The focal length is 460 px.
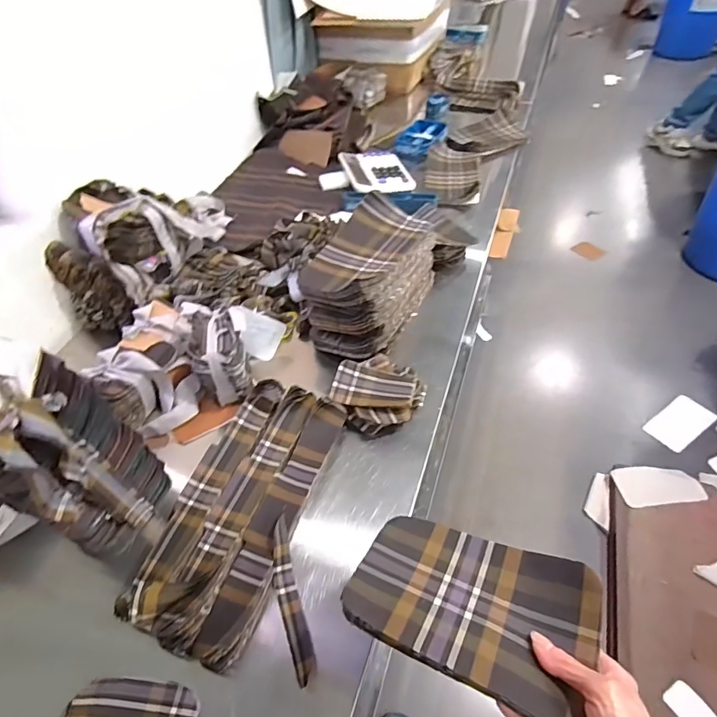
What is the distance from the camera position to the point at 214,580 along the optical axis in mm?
527

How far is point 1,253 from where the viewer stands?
91.3cm

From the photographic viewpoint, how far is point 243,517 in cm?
58.8

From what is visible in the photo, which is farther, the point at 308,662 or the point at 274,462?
the point at 274,462

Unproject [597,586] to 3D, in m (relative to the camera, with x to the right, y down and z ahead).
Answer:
(0.193, 0.187, 0.371)

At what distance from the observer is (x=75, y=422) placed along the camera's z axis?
0.472m

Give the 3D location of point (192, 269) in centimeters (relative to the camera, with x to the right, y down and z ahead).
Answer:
(-35.0, -18.3, 97.1)

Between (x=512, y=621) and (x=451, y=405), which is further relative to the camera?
(x=451, y=405)

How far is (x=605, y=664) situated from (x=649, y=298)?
2136mm

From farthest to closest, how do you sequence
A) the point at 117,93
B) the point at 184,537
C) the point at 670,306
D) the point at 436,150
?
1. the point at 670,306
2. the point at 436,150
3. the point at 117,93
4. the point at 184,537

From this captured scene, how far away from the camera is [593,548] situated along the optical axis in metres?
1.322

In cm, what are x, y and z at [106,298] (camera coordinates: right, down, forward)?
(-48.9, -11.2, 88.0)

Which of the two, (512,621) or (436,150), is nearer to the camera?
(512,621)

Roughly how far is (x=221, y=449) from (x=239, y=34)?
1.184m

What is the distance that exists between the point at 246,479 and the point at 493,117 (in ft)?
4.199

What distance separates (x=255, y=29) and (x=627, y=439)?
1716mm

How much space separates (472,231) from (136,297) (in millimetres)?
719

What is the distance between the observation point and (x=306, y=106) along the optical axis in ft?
4.983

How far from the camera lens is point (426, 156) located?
1.298 m

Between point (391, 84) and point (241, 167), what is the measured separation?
675 millimetres

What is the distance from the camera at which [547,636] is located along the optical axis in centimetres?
36.5

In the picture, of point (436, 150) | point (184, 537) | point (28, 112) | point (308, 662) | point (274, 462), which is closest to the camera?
point (308, 662)

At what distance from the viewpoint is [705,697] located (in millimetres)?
1047
